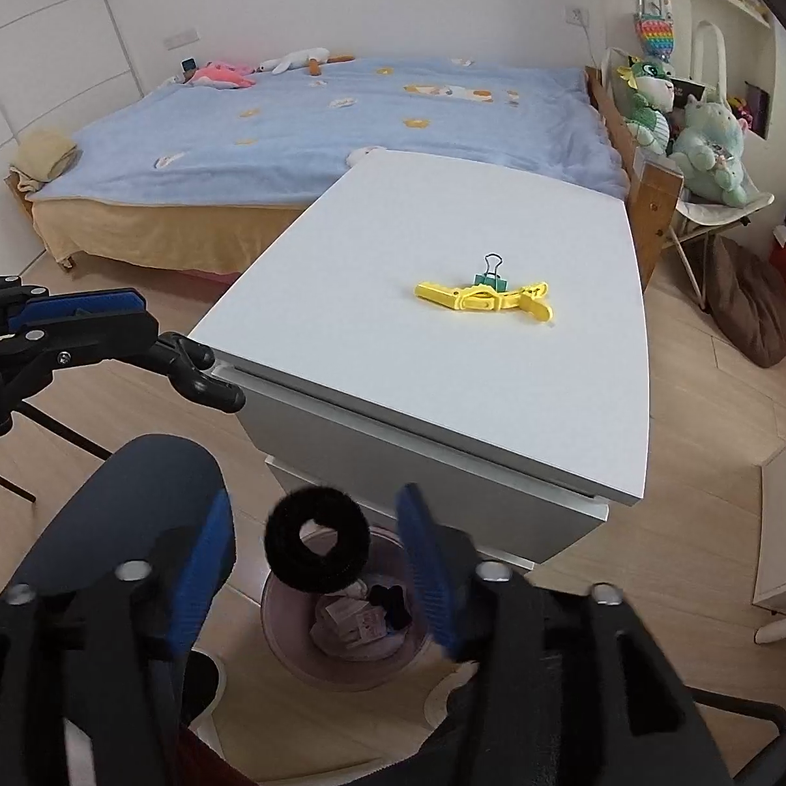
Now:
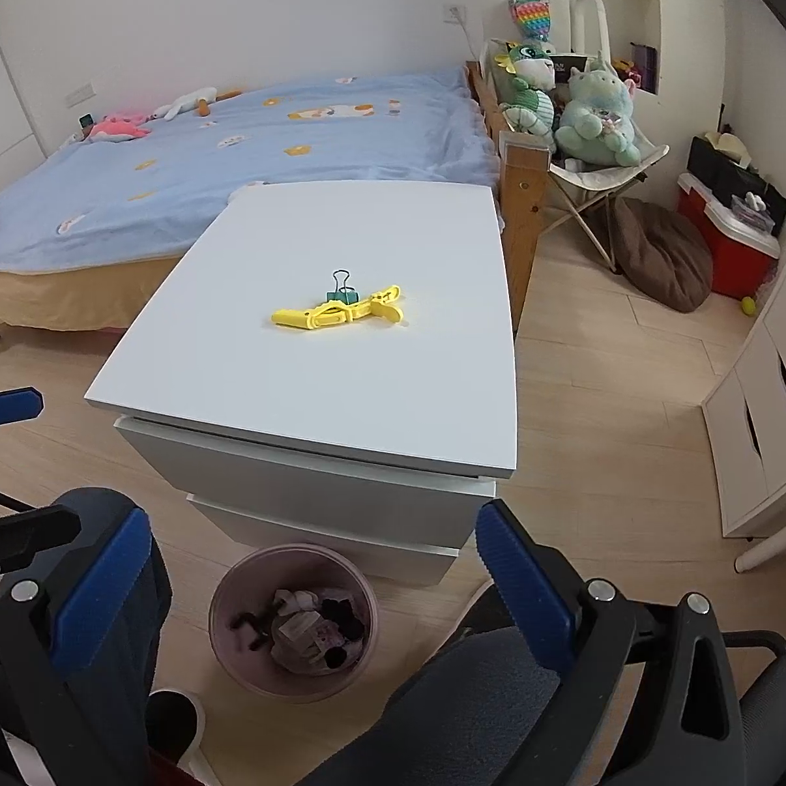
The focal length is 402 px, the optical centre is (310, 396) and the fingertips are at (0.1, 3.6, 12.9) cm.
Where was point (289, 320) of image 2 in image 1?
[435, 296]
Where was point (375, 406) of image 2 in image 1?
[519, 406]
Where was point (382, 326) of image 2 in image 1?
[528, 322]
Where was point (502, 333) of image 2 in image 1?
[639, 353]
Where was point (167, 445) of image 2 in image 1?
[267, 403]
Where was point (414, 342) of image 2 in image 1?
[559, 344]
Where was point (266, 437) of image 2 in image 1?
[382, 412]
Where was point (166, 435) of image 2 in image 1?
[269, 391]
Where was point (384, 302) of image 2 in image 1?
[534, 297]
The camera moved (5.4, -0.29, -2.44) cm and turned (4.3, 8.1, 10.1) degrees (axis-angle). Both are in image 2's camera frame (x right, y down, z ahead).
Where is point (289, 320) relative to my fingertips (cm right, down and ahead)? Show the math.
Match in image 1: (435, 296)
Lens distortion: too large to triangulate
Depth: about 31.6 cm
Right of the camera = (x - centre x) * depth / focal length = (289 - 310) * 31.6 / 402 = -1.7 cm
Down from the camera = (y - centre y) * depth / focal length = (320 - 396) * 31.6 / 402 = -6.0 cm
From the fingertips = (right, down, depth) - fingertips = (-1.7, -6.0, 31.6) - (0.1, 3.6, 12.9) = (-1.8, -9.6, 18.7) cm
Between the fingers? no
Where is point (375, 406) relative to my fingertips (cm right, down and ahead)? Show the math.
Match in image 1: (519, 406)
Lens distortion: too large to triangulate
Depth: about 26.1 cm
Right of the camera = (x - centre x) * depth / focal length = (375 - 310) * 26.1 / 402 = 4.2 cm
Down from the camera = (y - centre y) * depth / focal length = (406 - 396) * 26.1 / 402 = 0.6 cm
From the fingertips = (right, down, depth) - fingertips = (4.2, 0.6, 26.1) - (0.1, 3.6, 12.9) = (4.1, -3.0, 13.2) cm
Between the fingers? no
